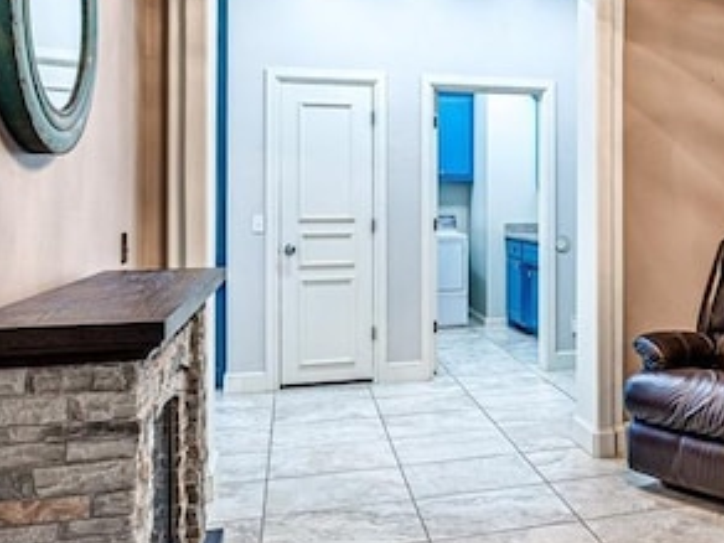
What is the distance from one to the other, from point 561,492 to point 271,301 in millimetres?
2654

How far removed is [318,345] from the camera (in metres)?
5.41

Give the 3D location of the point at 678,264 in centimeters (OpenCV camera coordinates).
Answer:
(168, -3, 365)

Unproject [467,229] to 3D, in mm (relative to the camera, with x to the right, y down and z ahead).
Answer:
(1238, -489, 8244)

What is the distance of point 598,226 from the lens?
11.7 feet

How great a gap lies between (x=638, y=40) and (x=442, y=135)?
4.35 metres

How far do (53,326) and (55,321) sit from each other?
0.05 m

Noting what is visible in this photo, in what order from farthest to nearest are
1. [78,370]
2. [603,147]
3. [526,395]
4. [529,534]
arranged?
[526,395] → [603,147] → [529,534] → [78,370]

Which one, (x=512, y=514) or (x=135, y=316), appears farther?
(x=512, y=514)

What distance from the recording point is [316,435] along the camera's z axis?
4353 millimetres

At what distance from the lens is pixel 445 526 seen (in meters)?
3.04

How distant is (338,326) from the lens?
5421 millimetres

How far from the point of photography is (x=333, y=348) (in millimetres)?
5419

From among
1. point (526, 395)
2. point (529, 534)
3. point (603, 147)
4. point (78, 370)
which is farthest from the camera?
point (526, 395)

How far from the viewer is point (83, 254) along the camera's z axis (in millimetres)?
2430

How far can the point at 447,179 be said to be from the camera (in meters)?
8.05

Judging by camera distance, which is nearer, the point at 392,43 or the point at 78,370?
the point at 78,370

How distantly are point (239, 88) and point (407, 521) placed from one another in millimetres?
3229

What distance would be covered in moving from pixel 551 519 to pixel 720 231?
1780 millimetres

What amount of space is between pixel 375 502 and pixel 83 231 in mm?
1717

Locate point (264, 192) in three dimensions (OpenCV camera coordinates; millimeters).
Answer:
(-626, -569, 5297)

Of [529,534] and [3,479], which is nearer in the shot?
[3,479]

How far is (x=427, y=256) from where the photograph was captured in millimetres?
5432
